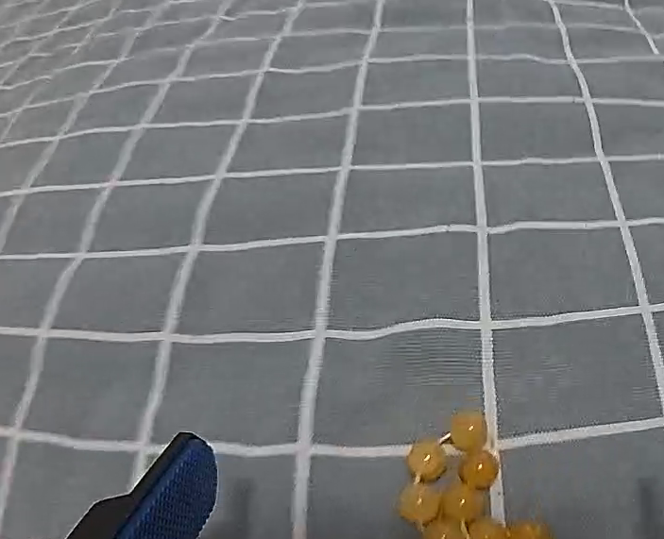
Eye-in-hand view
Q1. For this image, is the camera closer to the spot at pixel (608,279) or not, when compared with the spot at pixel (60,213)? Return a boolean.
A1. true

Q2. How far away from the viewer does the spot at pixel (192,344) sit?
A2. roughly 0.176 m

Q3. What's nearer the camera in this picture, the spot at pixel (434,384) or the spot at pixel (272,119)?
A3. the spot at pixel (434,384)

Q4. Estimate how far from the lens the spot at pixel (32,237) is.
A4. roughly 0.221 m

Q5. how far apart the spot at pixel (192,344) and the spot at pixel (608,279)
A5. roughly 0.132 m

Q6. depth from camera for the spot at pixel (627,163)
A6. roughly 0.199 m

